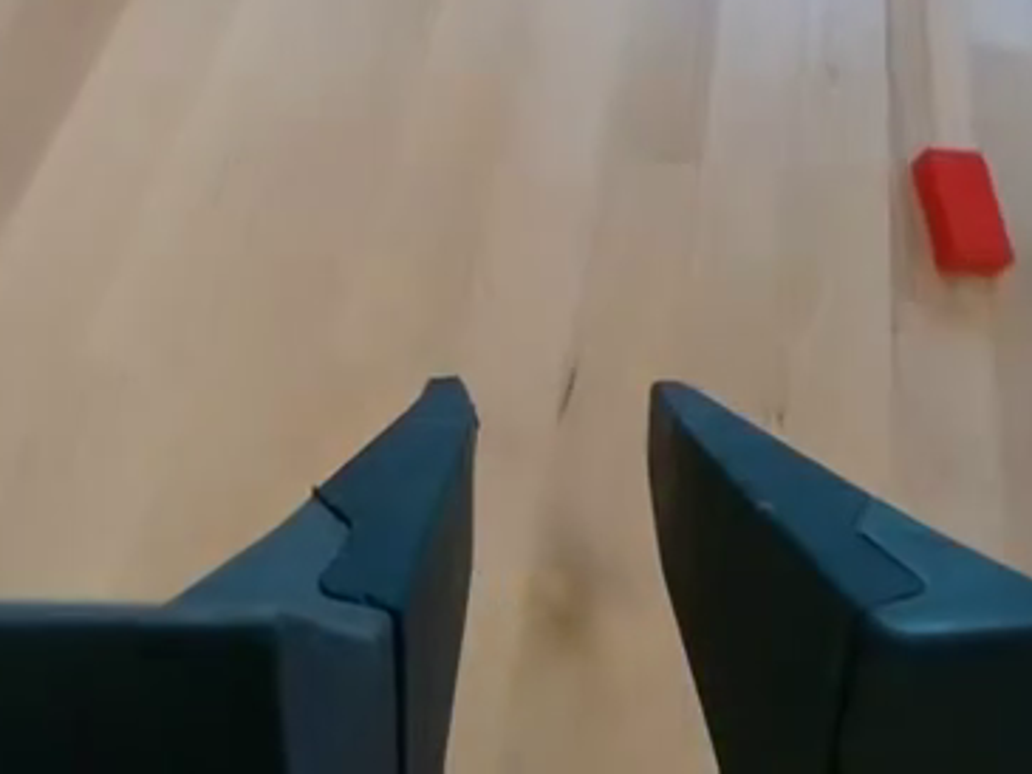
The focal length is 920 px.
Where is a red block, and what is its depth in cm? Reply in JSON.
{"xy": [974, 252], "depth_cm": 42.4}
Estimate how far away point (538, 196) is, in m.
0.414
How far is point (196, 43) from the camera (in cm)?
42.7
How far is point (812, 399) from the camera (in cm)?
38.7
